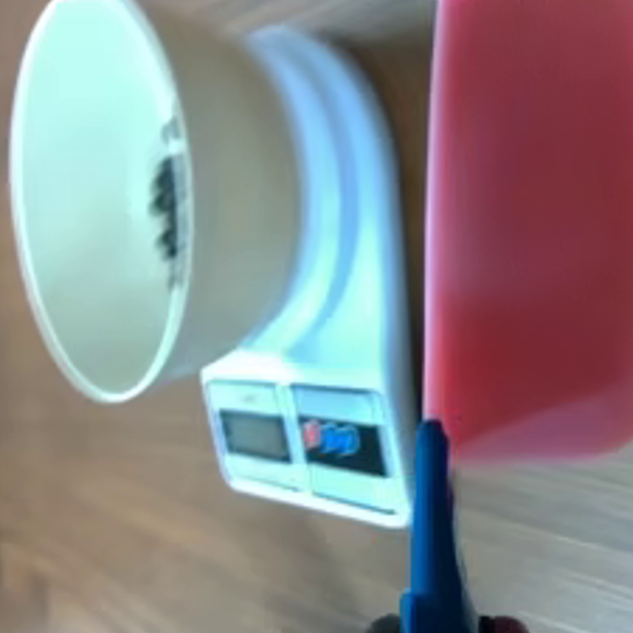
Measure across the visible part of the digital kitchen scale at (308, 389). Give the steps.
Physical size ≈ 21.1 cm
Edge pixels: (301, 505), (330, 47)
Apparent size = √((330 − 301)² + (505 − 47)²) = 459 px
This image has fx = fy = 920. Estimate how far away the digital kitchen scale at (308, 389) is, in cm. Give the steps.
Distance = focal length × physical size / apparent size = 920 × 21.1 / 459 = 42.3 cm
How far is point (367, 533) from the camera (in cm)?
43.2
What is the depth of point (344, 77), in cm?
37.5
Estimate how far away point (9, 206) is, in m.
0.735
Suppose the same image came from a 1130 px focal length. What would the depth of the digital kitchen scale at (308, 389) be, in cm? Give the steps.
Distance = focal length × physical size / apparent size = 1130 × 21.1 / 459 = 51.9 cm
